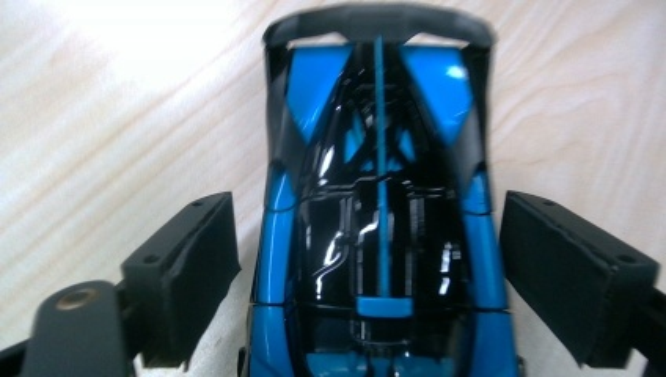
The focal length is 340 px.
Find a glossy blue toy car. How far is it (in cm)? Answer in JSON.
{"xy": [380, 294], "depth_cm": 7.3}
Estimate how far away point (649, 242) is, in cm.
11.1
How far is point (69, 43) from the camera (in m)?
0.147
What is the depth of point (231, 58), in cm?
14.2
